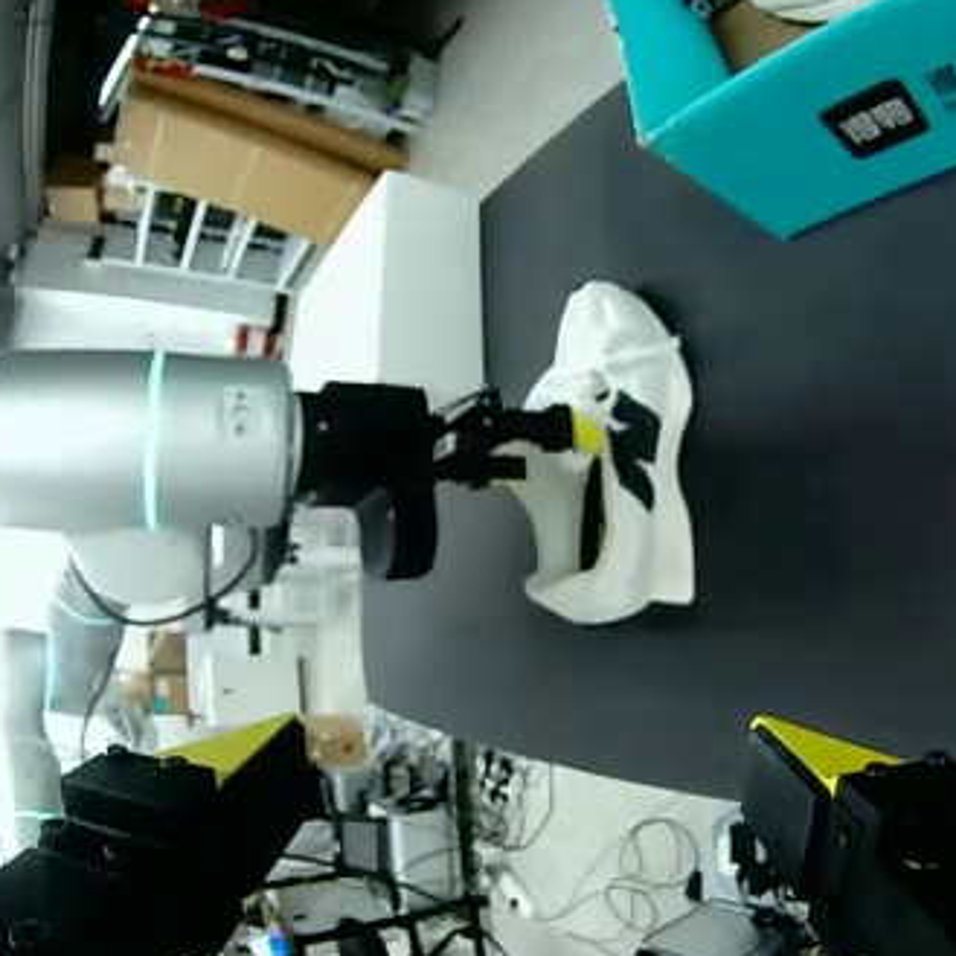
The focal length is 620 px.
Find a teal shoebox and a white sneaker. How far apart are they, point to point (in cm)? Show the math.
Teal shoebox: pixel (910, 59), depth ≈ 21.0 cm
White sneaker: pixel (620, 376), depth ≈ 46.1 cm
Offset across the image ≈ 18.6 cm
Depth offset = 46.1 - 21.0 = 25.1 cm
Distance = √(offset across the image² + depth offset²) = √(18.6² + 25.1²) = 31.2 cm
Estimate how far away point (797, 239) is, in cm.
39.5
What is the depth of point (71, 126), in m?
3.119
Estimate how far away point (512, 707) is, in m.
0.638
